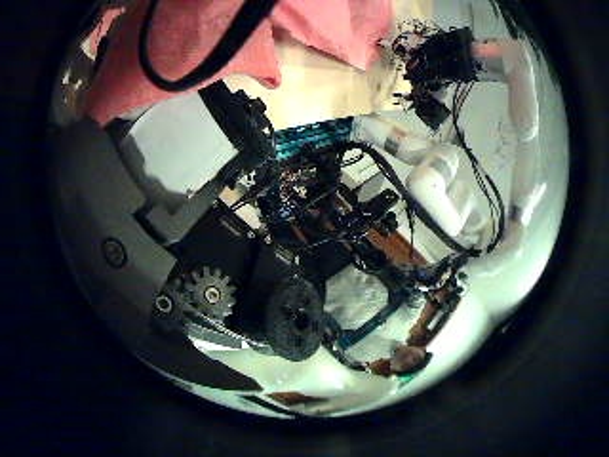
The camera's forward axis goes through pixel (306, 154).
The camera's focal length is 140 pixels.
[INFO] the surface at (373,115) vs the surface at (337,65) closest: the surface at (337,65)
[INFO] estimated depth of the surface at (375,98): 15 inches
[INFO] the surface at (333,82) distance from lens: 11 inches
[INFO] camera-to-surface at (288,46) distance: 8 inches
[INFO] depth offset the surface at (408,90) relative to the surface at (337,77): 7 inches
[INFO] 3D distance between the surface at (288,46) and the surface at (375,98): 12 inches
